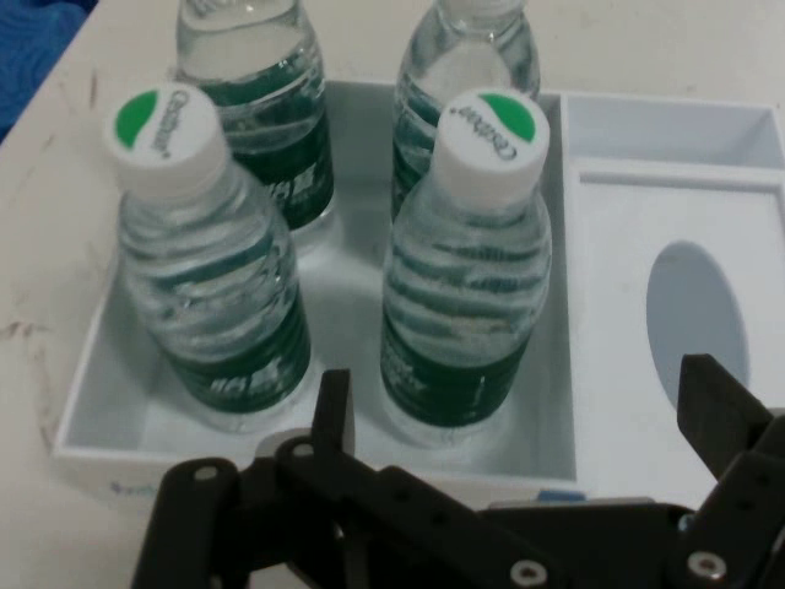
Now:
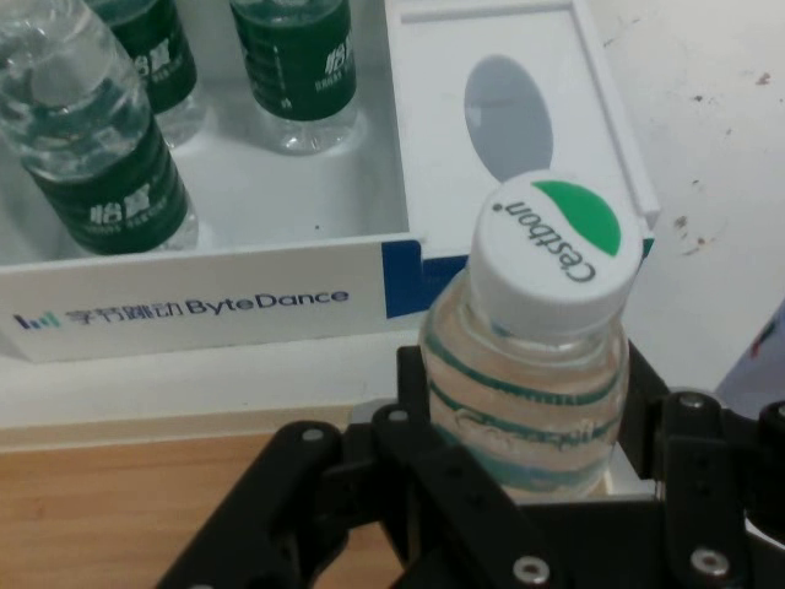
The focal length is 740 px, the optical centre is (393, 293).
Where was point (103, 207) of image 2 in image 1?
[227, 380]
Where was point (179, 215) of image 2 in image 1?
[302, 372]
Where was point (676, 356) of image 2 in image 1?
out of view
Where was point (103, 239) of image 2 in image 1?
[220, 401]
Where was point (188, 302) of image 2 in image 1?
hidden
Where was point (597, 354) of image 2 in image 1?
out of view
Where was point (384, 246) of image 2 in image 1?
[544, 490]
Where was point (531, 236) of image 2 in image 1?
out of view
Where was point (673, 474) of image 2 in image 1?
on the gripper
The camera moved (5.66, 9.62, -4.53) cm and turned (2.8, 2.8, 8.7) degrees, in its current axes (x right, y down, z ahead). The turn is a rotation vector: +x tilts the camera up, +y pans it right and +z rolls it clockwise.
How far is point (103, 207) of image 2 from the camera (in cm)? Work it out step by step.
In image 1: (227, 380)
Lens distortion: small
With the camera's turn undone = (227, 380) rotated by (-2.8, -2.8, -8.7) degrees = (205, 445)
Shift in y = 445 - 207 = 238 px
Pixels from centre = 445 - 293 = 152 px
Depth = (focal length · move down - pixels from centre · move ahead) / shift = (740 · 9.62 - 152 · (-4.53)) / 238 = (7118.8 - (-688.56)) / 238 = 7807.36 / 238 = 32.8 cm
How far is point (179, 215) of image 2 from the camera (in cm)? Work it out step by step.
In image 1: (302, 372)
Lens distortion: small
With the camera's turn undone = (302, 372) rotated by (-2.8, -2.8, -8.7) degrees = (280, 425)
Shift in y = 425 - 215 = 210 px
Pixels from centre = 425 - 293 = 132 px
Depth = (focal length · move down - pixels from centre · move ahead) / shift = (740 · 9.62 - 132 · (-4.53)) / 210 = (7118.8 - (-597.96)) / 210 = 7716.76 / 210 = 36.7 cm
